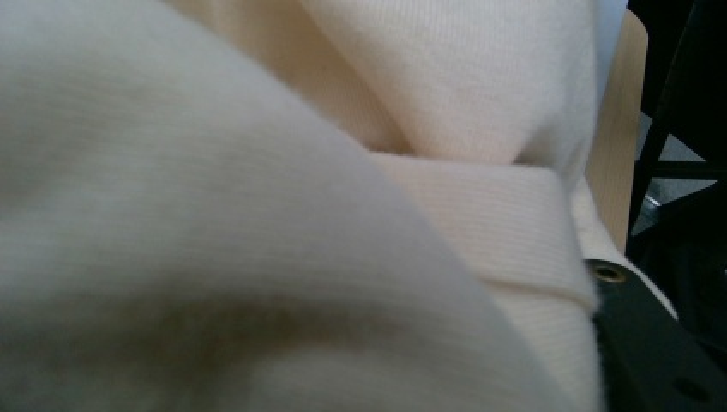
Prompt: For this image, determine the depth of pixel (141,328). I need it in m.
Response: 0.062 meters

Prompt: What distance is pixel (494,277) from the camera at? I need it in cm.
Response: 6.5 centimeters

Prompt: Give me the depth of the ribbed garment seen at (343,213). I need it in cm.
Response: 6.4 centimeters

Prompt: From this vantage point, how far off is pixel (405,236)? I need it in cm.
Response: 6.4 centimeters

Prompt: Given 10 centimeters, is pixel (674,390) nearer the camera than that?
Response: Yes

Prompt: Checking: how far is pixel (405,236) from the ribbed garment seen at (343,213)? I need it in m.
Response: 0.011 meters

